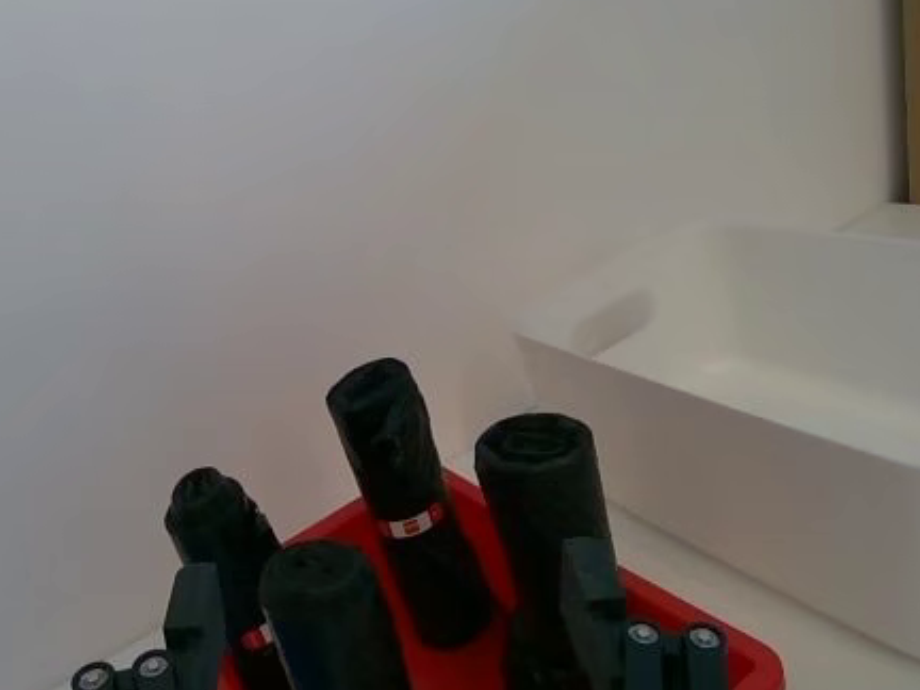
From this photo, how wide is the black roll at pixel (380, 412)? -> 1.5in
